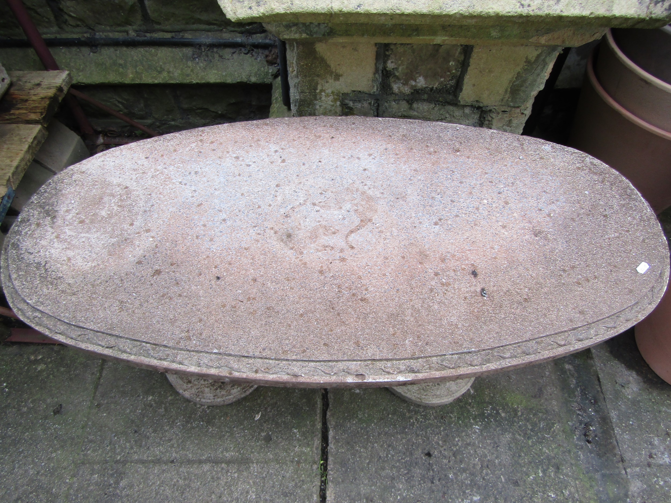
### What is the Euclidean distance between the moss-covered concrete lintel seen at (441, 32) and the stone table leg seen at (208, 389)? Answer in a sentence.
The estimated distance from the stone table leg seen at (208, 389) to the moss-covered concrete lintel seen at (441, 32) is 954 mm.

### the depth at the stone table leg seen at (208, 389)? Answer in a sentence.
In camera coordinates, the stone table leg seen at (208, 389) has a depth of 1157 mm.

